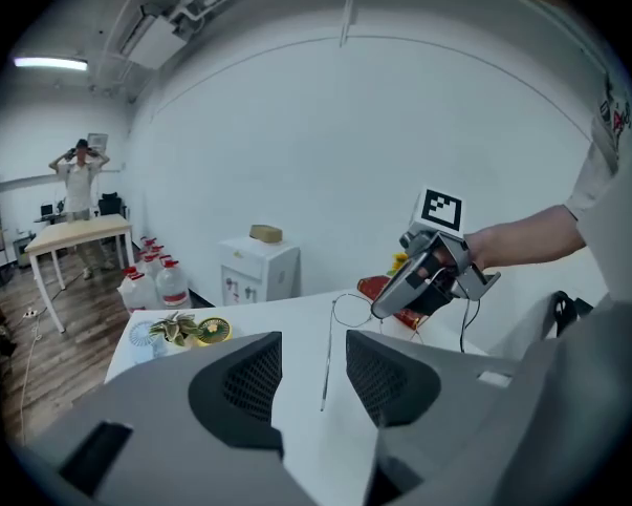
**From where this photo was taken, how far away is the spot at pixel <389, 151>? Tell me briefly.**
The camera is separated from the spot at pixel <389, 151> by 62.7cm.

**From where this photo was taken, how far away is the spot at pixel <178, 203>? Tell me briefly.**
The camera is separated from the spot at pixel <178, 203> by 121.3cm.

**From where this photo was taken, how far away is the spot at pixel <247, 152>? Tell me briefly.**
The camera is separated from the spot at pixel <247, 152> by 86.3cm.

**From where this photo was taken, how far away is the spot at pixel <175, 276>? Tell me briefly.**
The camera is separated from the spot at pixel <175, 276> by 106.9cm.

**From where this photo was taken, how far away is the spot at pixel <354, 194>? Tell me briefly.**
The camera is separated from the spot at pixel <354, 194> by 72.5cm.

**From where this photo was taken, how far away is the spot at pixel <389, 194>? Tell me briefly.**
The camera is separated from the spot at pixel <389, 194> by 67.3cm.

